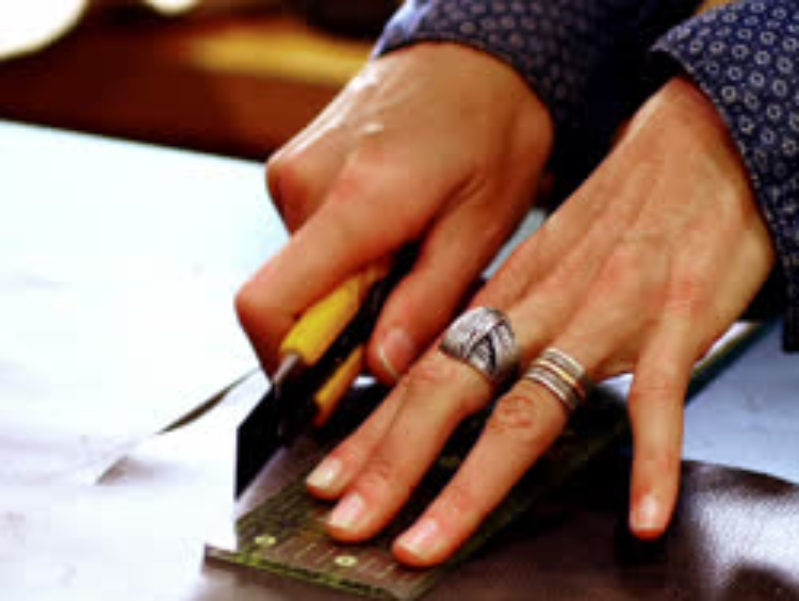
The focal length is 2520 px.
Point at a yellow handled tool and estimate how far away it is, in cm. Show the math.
Location: (318, 362)
Endpoints: (238, 493), (407, 247)
Span in the image = sqrt((407 - 238)^2 + (493 - 247)^2) = 298 px
Actual span: about 9.5 cm
Distance from the camera = focal length * actual span / span in the image = 2520 * 9.5 / 298 = 80.3 cm
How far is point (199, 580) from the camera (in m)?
0.708
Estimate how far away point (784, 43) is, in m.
0.800
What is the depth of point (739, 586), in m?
0.711
